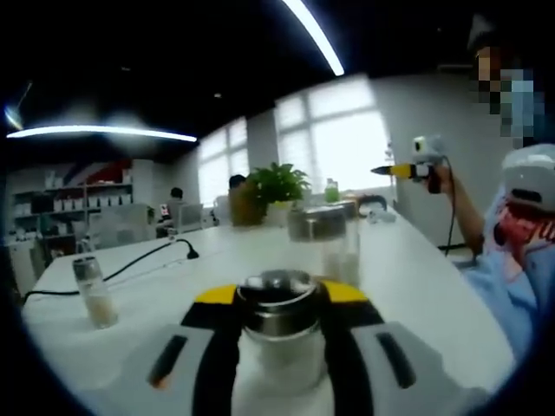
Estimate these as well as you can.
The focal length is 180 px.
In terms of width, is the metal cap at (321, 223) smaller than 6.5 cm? Yes.
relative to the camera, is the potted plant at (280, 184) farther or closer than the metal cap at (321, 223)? Farther.
